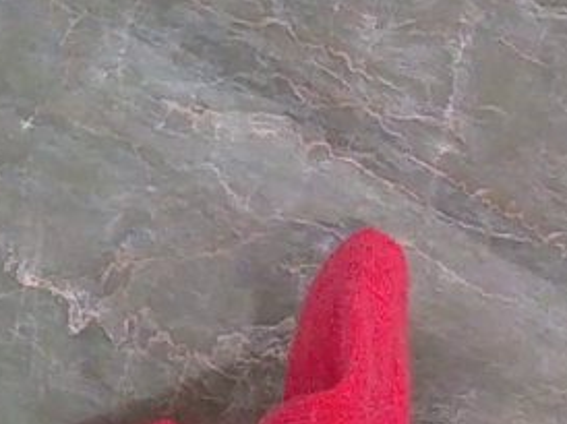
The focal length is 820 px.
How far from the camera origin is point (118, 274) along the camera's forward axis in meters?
0.171

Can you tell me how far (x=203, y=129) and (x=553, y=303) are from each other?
3.22 inches

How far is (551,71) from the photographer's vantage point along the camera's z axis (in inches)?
6.73

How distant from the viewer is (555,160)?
0.170 m

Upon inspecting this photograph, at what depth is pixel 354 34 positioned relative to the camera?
17.3cm

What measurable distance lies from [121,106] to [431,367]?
8.4cm

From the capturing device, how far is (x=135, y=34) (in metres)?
0.174

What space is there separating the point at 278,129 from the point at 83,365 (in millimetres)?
63

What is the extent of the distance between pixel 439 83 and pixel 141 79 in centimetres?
6.2

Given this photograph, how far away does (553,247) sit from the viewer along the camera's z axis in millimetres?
168

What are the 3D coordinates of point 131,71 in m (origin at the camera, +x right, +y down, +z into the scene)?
(-0.031, -0.029, 0.173)

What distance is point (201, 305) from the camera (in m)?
0.170

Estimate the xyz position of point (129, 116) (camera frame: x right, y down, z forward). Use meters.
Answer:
(-0.032, -0.019, 0.173)

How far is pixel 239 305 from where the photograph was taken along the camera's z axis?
0.556 ft

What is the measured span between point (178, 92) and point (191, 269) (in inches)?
1.46

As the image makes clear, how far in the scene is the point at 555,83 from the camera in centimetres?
17.1

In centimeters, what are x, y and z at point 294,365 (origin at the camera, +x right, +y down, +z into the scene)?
(0.2, 3.0, 15.9)

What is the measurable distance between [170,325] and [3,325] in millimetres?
34
